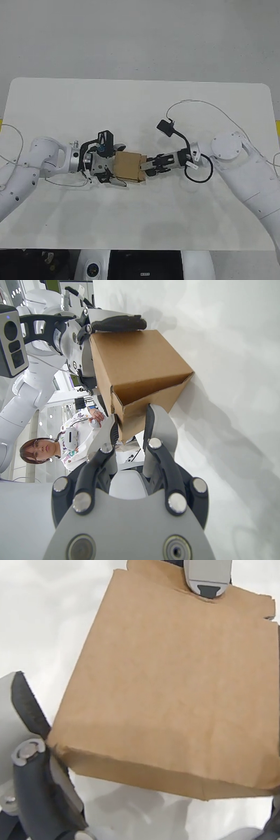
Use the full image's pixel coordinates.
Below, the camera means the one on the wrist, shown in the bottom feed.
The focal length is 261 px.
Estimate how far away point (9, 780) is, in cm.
7.8
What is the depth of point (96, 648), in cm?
9.4
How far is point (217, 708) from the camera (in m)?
0.10
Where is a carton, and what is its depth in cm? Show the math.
Pixel: (176, 682)
Opposite edges: (81, 652), (279, 721)
Apparent size = √((279 - 81)² + (721 - 652)²) = 210 px
True size ≈ 8.0 cm
Depth = focal length · true size / apparent size = 261 · 8.0 / 210 = 9.9 cm
